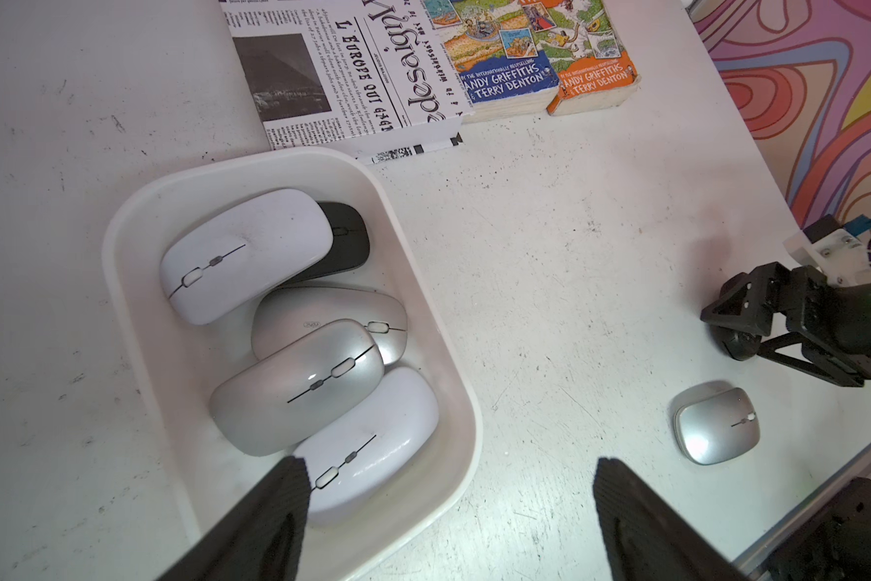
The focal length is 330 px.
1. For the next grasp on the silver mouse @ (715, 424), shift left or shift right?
Right.
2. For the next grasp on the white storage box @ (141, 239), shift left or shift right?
Left.
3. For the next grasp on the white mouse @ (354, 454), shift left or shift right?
Left.
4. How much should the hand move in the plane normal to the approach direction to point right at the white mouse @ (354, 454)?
7.5 cm left, 11.1 cm down.
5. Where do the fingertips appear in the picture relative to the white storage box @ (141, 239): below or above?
Below.
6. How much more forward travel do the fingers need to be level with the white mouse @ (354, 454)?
9.5 cm.
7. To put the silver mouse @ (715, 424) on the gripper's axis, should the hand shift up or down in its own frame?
Down.
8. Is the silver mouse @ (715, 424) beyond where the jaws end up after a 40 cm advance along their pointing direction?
No.
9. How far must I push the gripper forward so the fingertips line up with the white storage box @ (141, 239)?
13.4 cm.
